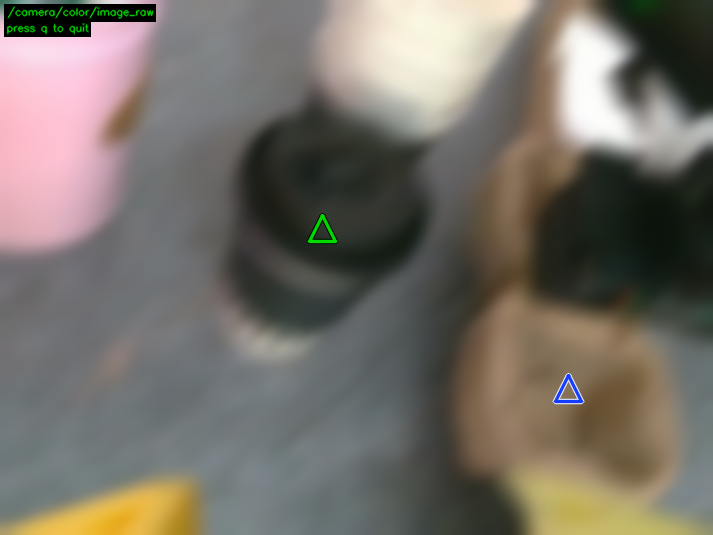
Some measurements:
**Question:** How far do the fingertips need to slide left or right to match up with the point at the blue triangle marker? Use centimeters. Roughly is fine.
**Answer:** right by 12 cm

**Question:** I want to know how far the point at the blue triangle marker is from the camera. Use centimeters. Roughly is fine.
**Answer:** roughly 42 cm

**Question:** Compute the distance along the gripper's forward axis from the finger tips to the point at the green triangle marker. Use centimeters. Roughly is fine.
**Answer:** roughly 21 cm

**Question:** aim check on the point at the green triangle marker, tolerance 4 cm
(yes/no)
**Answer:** no

